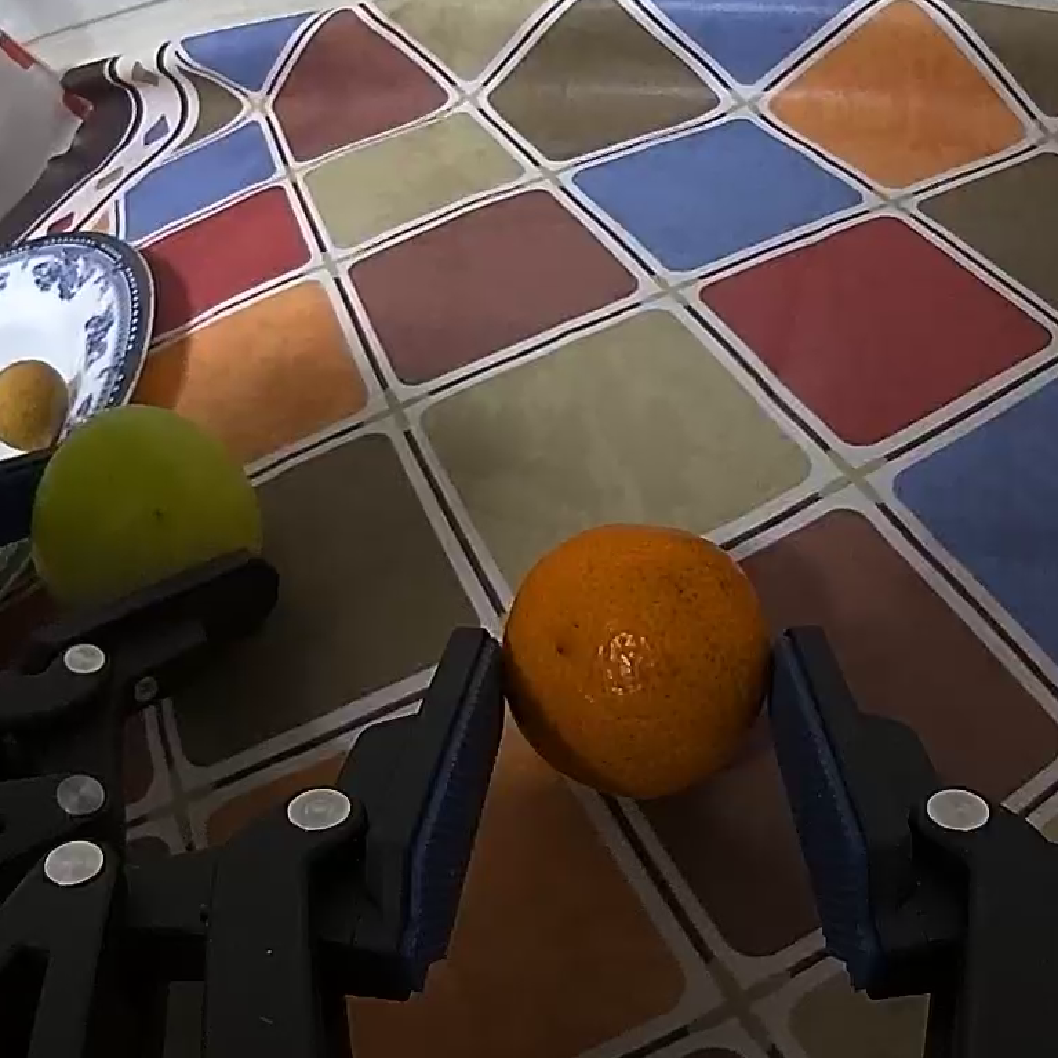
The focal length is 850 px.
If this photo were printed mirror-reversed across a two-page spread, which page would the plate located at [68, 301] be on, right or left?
Right
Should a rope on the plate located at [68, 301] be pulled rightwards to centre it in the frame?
Yes
